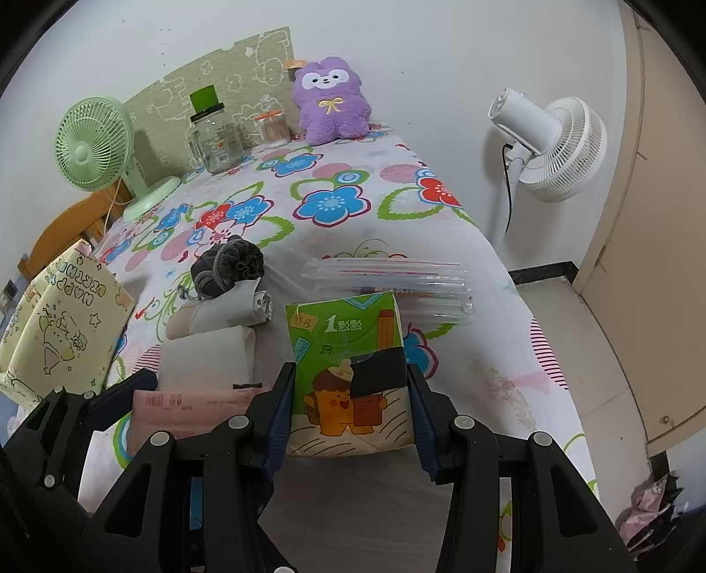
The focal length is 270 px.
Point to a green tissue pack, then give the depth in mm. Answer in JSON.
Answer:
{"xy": [349, 348], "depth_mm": 112}

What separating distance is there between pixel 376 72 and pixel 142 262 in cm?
59.3

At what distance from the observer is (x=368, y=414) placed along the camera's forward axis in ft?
0.32

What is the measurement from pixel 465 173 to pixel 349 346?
73.1cm

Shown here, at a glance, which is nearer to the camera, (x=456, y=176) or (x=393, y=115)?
(x=393, y=115)

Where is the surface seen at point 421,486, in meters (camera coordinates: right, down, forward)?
(0.032, 0.085, 0.102)

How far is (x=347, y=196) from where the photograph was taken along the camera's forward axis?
27.8cm

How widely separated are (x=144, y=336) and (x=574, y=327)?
1303 mm

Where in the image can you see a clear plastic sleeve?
(388,282)

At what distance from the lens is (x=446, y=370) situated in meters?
0.14

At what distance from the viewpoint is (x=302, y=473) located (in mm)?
114

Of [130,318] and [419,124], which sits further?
[419,124]

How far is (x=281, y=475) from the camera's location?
0.11 m

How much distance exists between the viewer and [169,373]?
140mm

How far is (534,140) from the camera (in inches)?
15.98

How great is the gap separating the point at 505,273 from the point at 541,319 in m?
1.01

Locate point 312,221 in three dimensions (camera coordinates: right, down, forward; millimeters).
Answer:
(-37, -79, 255)

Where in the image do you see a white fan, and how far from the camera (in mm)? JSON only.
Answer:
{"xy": [552, 146], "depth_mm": 386}

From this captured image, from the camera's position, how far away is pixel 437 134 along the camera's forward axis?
1.858ft
